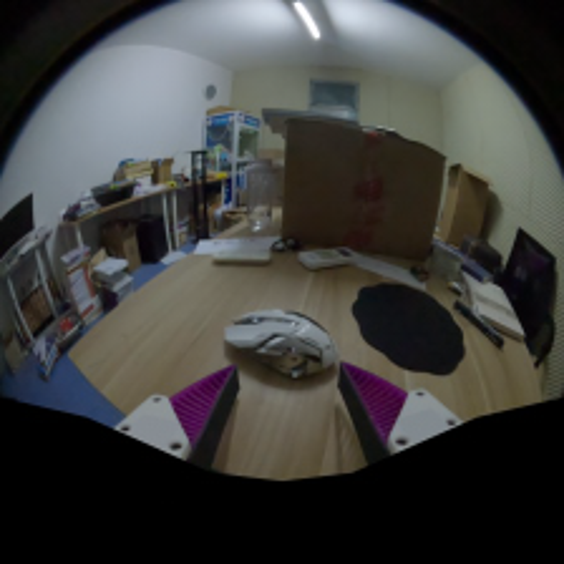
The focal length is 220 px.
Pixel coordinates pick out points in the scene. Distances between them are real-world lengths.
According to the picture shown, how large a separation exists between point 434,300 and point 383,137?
37.7 cm

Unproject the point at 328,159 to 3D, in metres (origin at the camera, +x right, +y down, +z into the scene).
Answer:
(0.105, -0.276, 0.439)

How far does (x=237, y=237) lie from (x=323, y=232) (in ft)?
0.74

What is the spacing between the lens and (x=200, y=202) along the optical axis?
2.45 m

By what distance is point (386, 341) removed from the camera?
26.1cm

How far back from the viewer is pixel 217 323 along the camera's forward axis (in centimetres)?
28.1

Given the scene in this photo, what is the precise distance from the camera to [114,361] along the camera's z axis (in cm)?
19.5

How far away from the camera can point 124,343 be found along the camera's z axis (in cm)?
22.4

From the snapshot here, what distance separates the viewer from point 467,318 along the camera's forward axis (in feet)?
0.98

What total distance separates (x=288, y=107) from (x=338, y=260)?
13.169 feet

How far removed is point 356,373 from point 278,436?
3.47 inches

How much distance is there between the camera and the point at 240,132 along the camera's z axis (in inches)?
107.91

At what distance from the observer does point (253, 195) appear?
60.5 centimetres

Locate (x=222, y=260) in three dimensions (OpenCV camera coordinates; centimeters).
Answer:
(-12.0, -4.2, 43.4)

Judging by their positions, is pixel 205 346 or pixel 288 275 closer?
pixel 205 346

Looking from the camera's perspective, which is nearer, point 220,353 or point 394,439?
point 394,439

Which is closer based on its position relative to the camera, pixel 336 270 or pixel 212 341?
pixel 212 341

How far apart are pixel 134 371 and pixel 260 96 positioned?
4.53 meters

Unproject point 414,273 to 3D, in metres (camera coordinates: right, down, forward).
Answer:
(0.300, -0.019, 0.437)

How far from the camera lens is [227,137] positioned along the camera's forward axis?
8.942ft

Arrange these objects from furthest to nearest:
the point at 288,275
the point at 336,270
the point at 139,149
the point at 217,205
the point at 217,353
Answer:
the point at 217,205 > the point at 139,149 > the point at 336,270 > the point at 288,275 > the point at 217,353

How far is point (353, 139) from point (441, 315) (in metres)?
0.41

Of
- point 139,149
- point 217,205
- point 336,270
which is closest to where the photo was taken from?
point 336,270
